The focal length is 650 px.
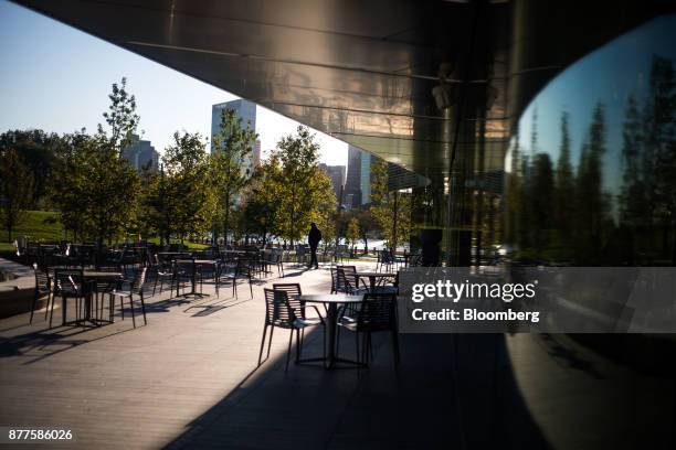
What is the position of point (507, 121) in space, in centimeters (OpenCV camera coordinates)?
(72, -44, 276)

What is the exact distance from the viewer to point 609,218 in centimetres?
113

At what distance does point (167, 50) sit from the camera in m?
7.34

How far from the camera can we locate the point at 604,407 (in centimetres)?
114

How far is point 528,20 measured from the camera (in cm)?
222

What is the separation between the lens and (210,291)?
51.0ft

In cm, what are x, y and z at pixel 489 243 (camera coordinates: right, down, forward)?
(77, 9, 329)

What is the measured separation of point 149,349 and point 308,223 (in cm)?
2332

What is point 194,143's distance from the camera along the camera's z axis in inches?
1081

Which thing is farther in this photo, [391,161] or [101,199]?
[101,199]

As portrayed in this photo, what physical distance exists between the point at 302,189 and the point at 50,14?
80.8 ft

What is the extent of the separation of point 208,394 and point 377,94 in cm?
456

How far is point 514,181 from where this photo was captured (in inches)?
93.5

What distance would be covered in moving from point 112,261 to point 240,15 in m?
13.5

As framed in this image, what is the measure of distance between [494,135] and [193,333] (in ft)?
22.4

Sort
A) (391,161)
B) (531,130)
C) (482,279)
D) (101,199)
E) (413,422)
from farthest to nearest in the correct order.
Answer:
(101,199) → (391,161) → (413,422) → (482,279) → (531,130)

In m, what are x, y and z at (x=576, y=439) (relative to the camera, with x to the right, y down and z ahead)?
(0.46, 0.41, 1.25)

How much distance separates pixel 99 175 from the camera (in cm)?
2211

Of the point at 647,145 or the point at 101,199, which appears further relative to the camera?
the point at 101,199

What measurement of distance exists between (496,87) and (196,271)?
11.4 metres

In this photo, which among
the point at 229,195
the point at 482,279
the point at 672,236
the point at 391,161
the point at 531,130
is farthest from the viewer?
the point at 229,195

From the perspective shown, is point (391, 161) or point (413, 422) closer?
point (413, 422)

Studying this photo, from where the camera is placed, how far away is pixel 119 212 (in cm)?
2272
